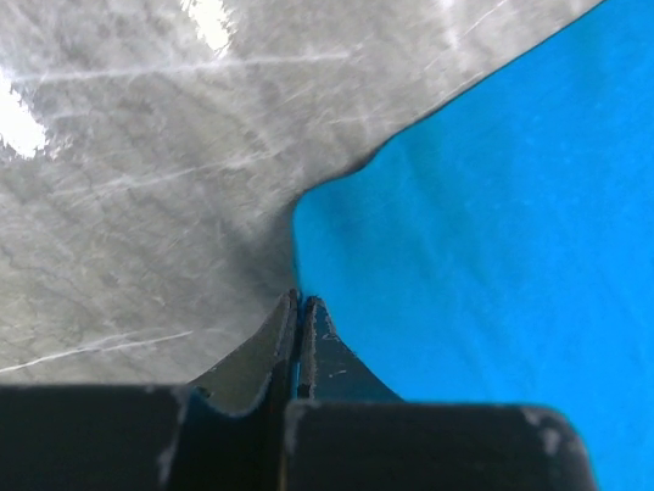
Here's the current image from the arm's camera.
depth of the surface at (x=428, y=319)
Use a full sentence.
From the lens, the surface at (x=428, y=319) is about 24.6 cm away.

In this picture, how far from the camera is the surface at (x=450, y=132)? Use a full sentence.
The surface at (x=450, y=132) is at a depth of 20.5 cm.

What depth does the camera see the surface at (x=437, y=150) at? Use a full sentence.
Along the camera's viewing axis, the surface at (x=437, y=150) is 20.7 cm out.

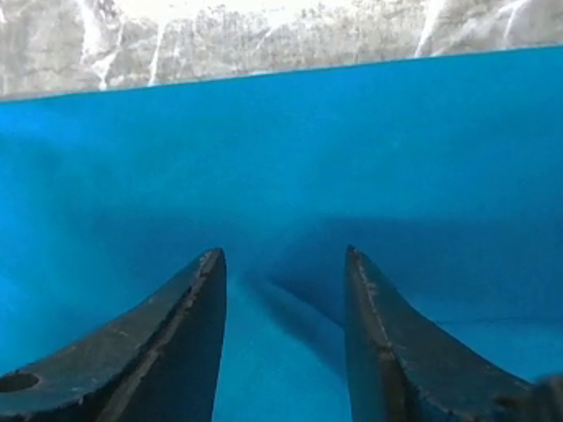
depth of the surface at (x=278, y=370)
Use a full sentence.
From the lens, the surface at (x=278, y=370) is about 19.7 cm away.

In this picture, how far from the camera is the surface at (x=235, y=69)? Use a full sentence.
The surface at (x=235, y=69) is at a depth of 18.8 cm.

What depth does the camera see the surface at (x=158, y=337) at? Use a full sentence.
Along the camera's viewing axis, the surface at (x=158, y=337) is 9.5 cm out.

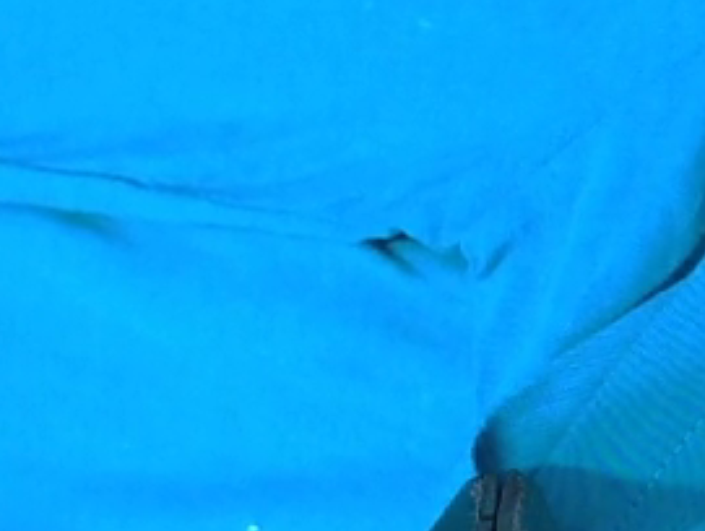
depth of the surface at (x=107, y=422)
Use a full sentence.
From the lens, the surface at (x=107, y=422) is about 25.4 cm away.

In this picture, how far from the camera is the surface at (x=474, y=74)? Use a full sentence.
The surface at (x=474, y=74) is at a depth of 18.9 cm.

What depth does the camera see the surface at (x=680, y=519) at? Use a full sentence.
Along the camera's viewing axis, the surface at (x=680, y=519) is 15.3 cm out.

